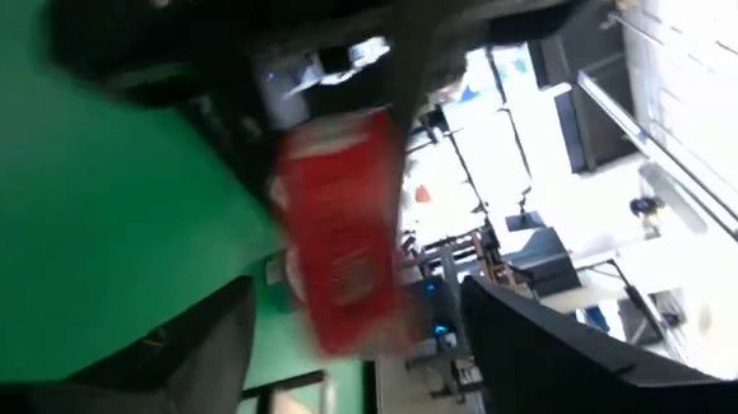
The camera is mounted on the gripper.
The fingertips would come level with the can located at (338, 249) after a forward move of 0.6 cm.
